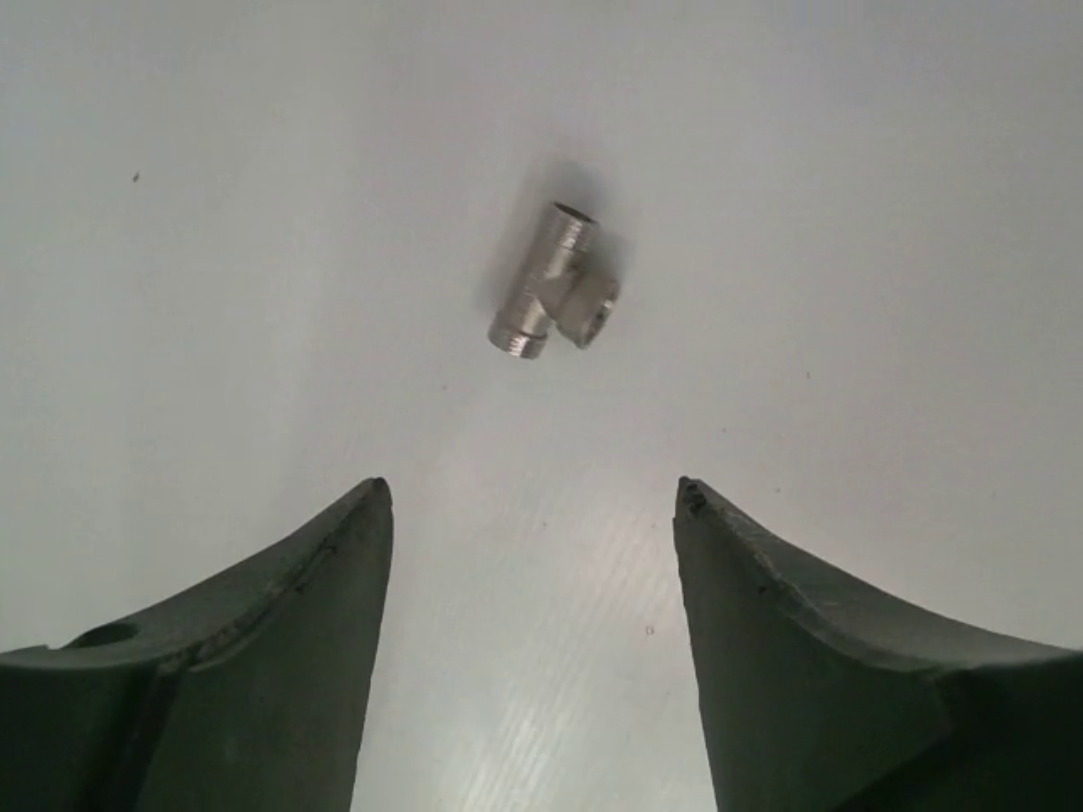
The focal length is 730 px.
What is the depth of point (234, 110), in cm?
26.9
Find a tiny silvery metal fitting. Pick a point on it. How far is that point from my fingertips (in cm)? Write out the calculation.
Where the fingertips would meet: at (532, 495), depth ≈ 14.9 cm
Tiny silvery metal fitting: at (564, 295), depth ≈ 25.3 cm
Forward = object depth - fingertip depth = 25.3 - 14.9 = 10.4 cm
Right of the fingertips ≈ 1.0 cm
Down from the fingertips ≈ -5.7 cm
Total distance = √(forward² + right² + down²) = √(10.4² + 1.0² + (-5.7)²) = 11.9 cm
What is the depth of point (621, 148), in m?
0.237
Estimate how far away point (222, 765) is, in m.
0.070
